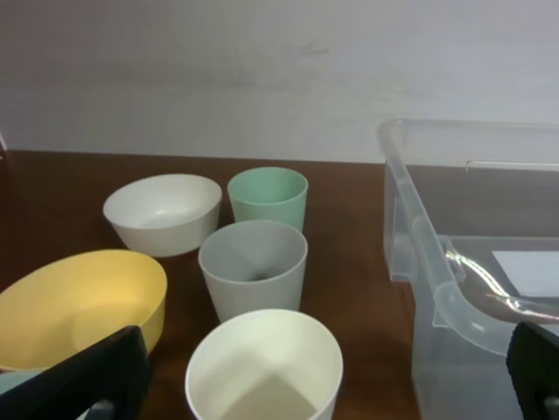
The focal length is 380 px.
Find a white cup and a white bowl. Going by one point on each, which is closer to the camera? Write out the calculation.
White cup: pixel (266, 361), depth ≈ 23.1 cm
White bowl: pixel (162, 209), depth ≈ 45.1 cm
Depths: 23.1 < 45.1
Closer to the camera: white cup
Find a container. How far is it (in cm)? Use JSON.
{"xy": [545, 216], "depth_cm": 42.6}
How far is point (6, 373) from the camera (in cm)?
22.7
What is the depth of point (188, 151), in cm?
63.6
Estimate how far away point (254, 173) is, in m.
0.388
